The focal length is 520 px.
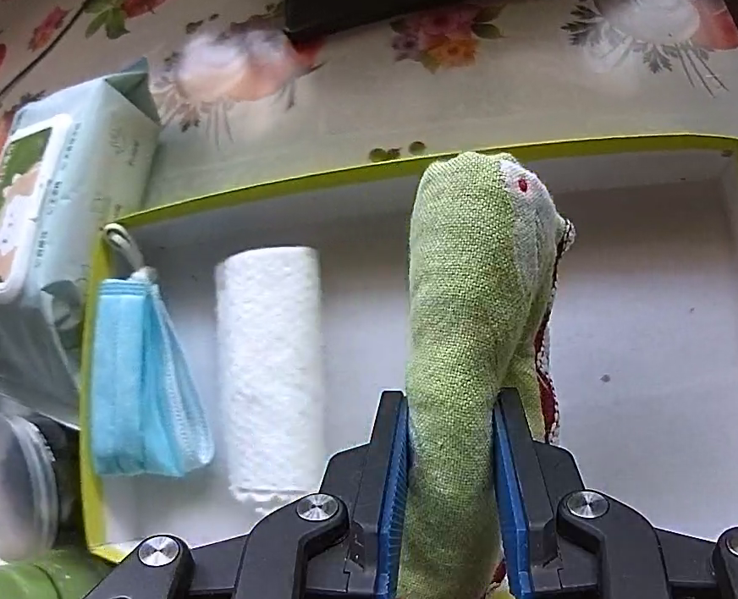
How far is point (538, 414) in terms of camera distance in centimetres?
11.3

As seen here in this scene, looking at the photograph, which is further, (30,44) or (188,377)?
(30,44)

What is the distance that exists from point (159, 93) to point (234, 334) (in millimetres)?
184

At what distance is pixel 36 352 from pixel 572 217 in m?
0.246

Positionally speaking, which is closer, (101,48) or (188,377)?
(188,377)

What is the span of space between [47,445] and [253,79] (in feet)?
0.703

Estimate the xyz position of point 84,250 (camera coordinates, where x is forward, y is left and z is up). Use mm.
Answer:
(216, 133, 20)

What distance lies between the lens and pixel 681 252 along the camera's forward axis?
17.4 centimetres

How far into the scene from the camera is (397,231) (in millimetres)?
213

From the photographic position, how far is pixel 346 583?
71 mm

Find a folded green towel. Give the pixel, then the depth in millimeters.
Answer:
[463, 289], 108 millimeters

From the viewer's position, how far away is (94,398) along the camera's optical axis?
200 millimetres

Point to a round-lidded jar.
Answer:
[10, 492]

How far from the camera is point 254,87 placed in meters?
0.265

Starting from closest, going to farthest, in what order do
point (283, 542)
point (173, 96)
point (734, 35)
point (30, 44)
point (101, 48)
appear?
point (283, 542), point (734, 35), point (173, 96), point (101, 48), point (30, 44)

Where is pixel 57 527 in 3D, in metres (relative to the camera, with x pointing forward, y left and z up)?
(0.181, 0.139, -0.099)

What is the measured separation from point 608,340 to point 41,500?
23.9 cm

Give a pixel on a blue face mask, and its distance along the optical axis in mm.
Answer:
(141, 374), 204 mm

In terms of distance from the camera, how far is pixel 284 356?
0.626ft

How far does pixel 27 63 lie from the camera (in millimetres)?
368
